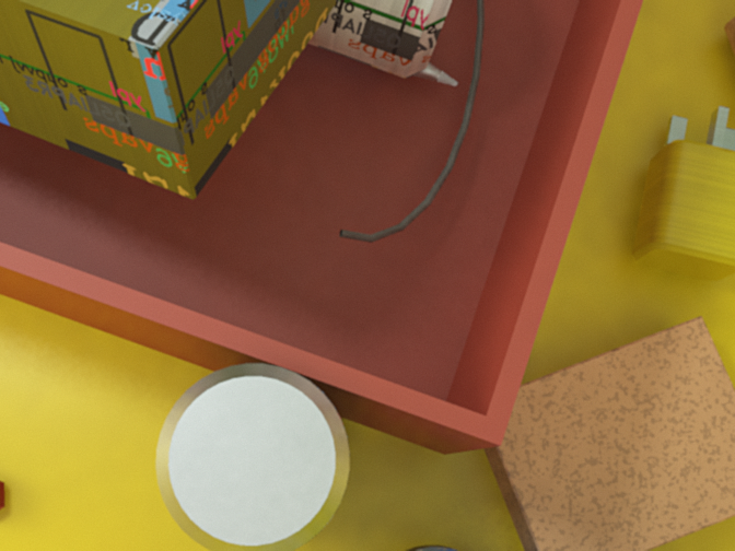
Query: What's the camera depth reading for the can located at x=253, y=459? Report lengths in metres. Just the number.
Result: 0.278
Query: What's the camera depth reading for the plug located at x=699, y=203? Report lengths in metres. Just the number.
Result: 0.405
Query: What's the camera depth reading for the box located at x=630, y=448? Report lengths in metres. Just the number.
Result: 0.390
Query: What's the camera depth reading for the spot at x=68, y=537? Report lengths in metres. Just the number.
Result: 0.400
Query: What's the camera depth reading for the spot at x=68, y=14? Report lengths in metres. Just the number.
Result: 0.264
Query: What's the camera depth reading for the spot at x=219, y=344? Report lengths in metres. Just the number.
Result: 0.299
Query: The spot at x=566, y=95 is how far from the camera? Report lengths in metres. Just the number.
Result: 0.379
